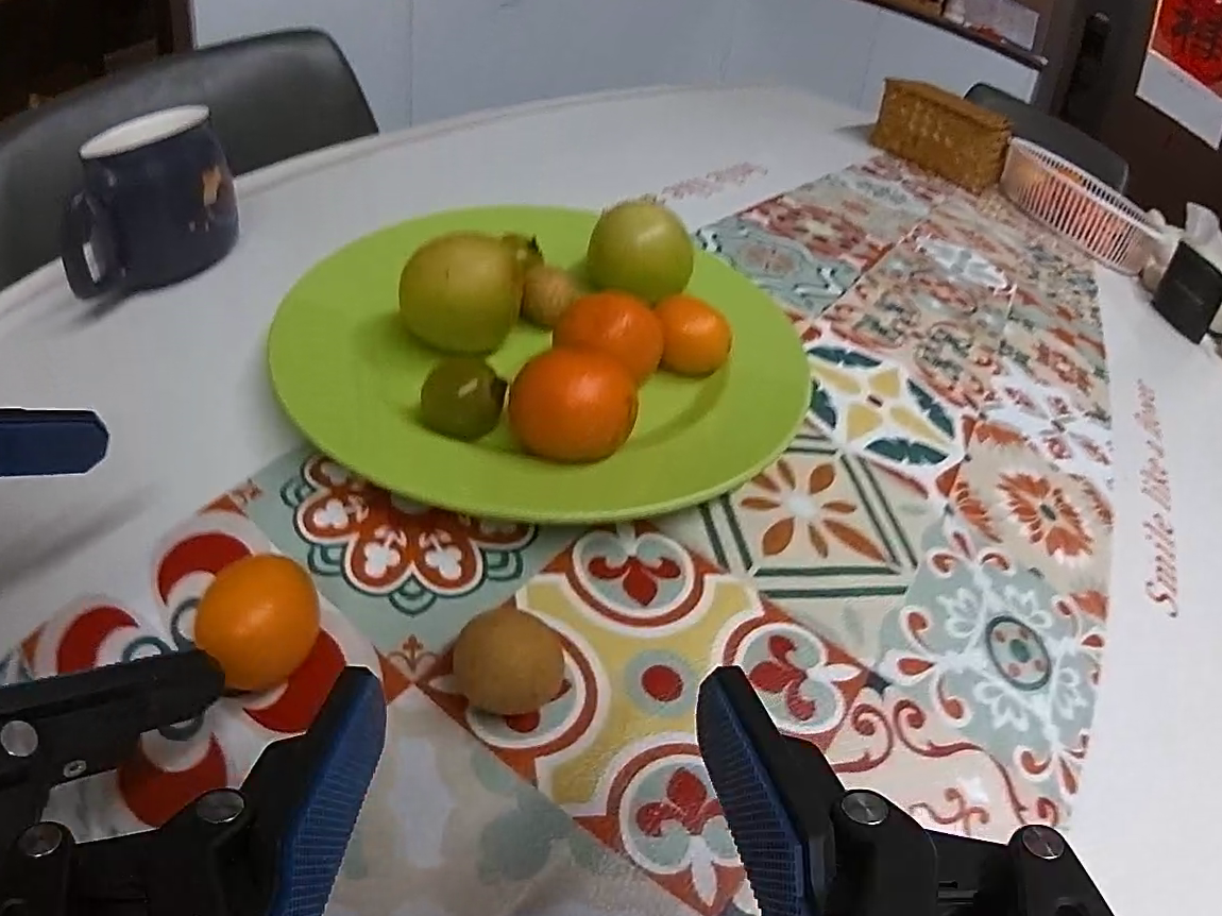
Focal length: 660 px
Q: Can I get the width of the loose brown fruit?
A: about 1.1 inches
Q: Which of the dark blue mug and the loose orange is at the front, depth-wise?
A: the loose orange
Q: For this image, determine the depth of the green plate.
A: about 8.5 inches
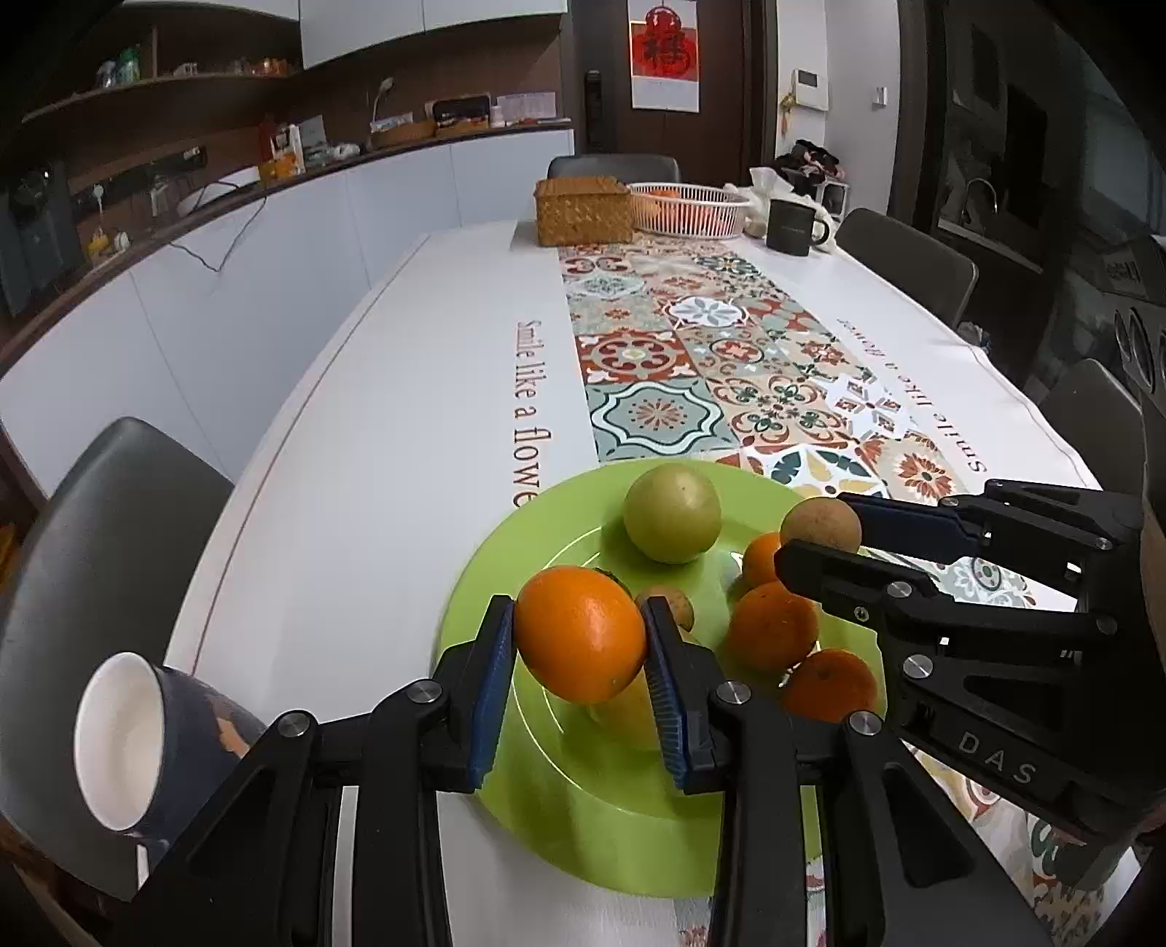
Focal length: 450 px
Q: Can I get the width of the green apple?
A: about 1.9 inches
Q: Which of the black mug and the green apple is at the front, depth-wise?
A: the green apple
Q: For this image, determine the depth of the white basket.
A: about 25.0 inches
